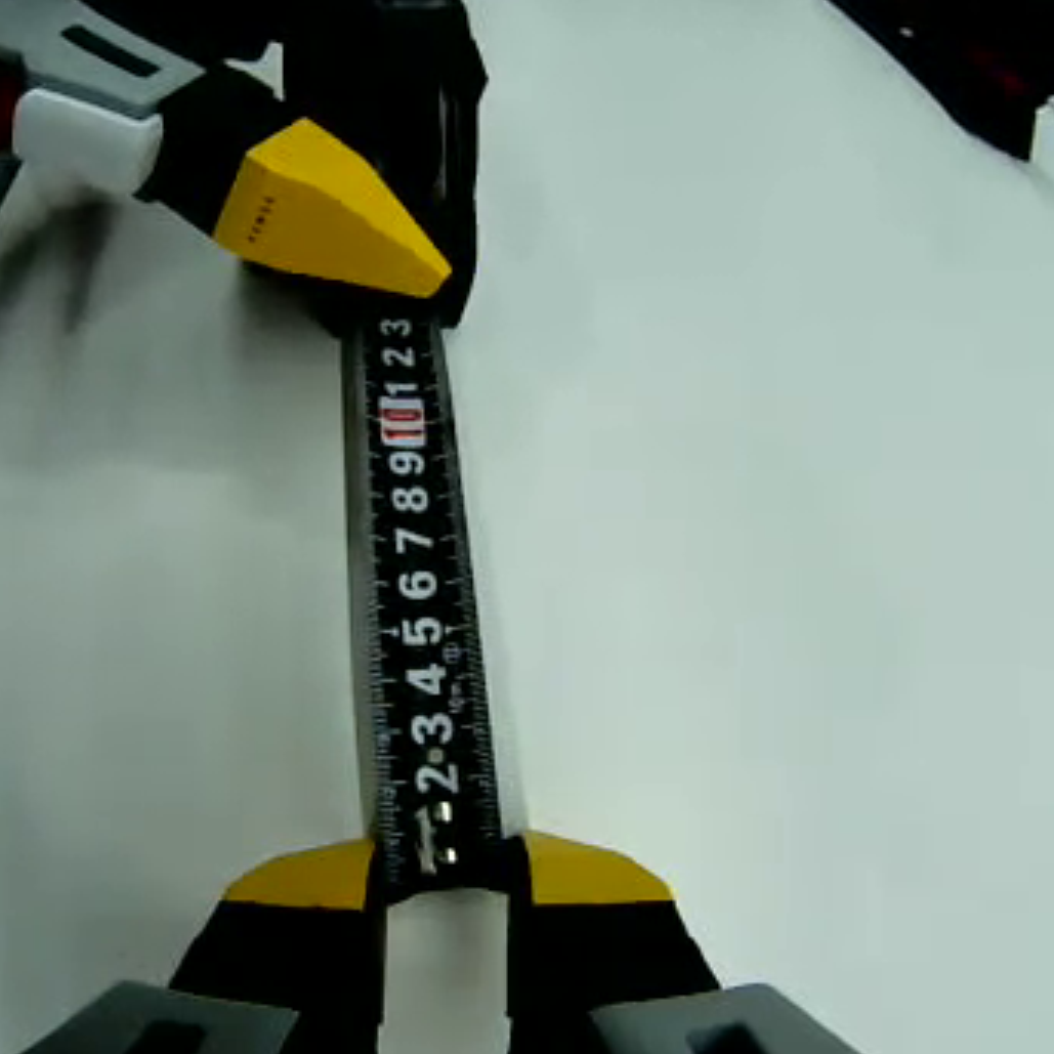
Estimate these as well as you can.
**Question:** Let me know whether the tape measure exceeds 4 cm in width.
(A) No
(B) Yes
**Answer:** A

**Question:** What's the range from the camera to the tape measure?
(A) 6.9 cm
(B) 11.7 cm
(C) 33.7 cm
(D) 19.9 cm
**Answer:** B

